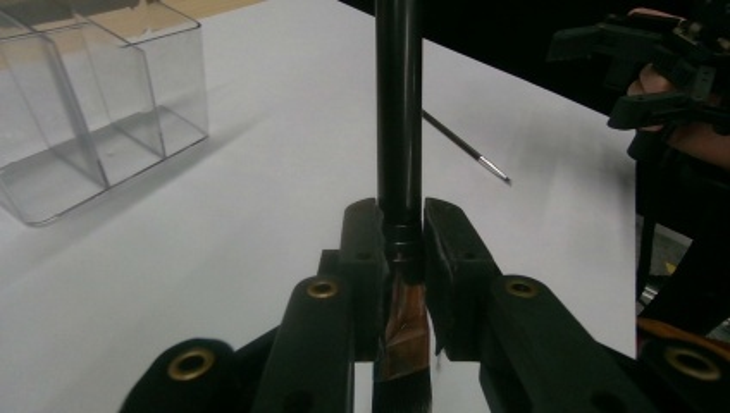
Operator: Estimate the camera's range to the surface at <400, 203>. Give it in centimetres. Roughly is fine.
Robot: 8 cm.
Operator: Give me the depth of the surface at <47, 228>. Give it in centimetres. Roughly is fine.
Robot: 21 cm.
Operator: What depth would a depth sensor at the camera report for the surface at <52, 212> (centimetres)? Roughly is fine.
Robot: 21 cm.
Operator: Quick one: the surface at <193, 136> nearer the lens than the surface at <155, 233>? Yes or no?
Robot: No.
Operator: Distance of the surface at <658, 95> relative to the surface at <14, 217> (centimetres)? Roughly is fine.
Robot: 39 cm.
